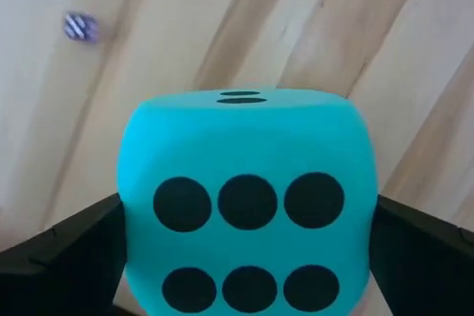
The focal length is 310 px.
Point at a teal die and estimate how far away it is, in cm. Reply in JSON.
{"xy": [247, 177], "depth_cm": 8.7}
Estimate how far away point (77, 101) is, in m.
0.193
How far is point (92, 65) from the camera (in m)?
0.188
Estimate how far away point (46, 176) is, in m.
0.206
